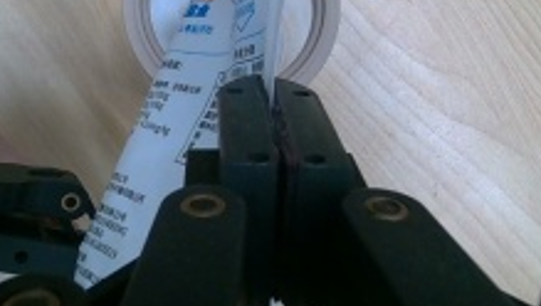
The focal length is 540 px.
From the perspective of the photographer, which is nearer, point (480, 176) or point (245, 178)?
point (245, 178)

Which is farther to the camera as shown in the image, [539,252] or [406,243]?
[539,252]

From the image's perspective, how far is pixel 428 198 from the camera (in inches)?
12.11

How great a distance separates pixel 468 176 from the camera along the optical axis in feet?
1.020

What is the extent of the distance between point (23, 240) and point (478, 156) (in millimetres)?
251

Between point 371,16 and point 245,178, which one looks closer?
point 245,178

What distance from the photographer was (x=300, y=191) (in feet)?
0.271

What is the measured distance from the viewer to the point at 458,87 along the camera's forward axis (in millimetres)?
306

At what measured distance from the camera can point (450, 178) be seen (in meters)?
0.309

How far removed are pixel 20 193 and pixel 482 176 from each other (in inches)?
10.01

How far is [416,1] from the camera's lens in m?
0.299

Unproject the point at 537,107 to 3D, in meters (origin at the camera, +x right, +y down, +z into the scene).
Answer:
(0.149, -0.027, 0.316)

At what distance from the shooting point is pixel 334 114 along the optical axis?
0.294m

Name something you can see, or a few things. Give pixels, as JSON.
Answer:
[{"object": "round white ring", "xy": [327, 3]}]

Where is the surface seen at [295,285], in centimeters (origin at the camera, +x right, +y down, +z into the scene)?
(0.4, 2.1, 8.8)

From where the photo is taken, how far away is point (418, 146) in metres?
0.304

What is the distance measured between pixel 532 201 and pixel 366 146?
3.98 inches

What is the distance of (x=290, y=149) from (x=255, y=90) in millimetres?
30
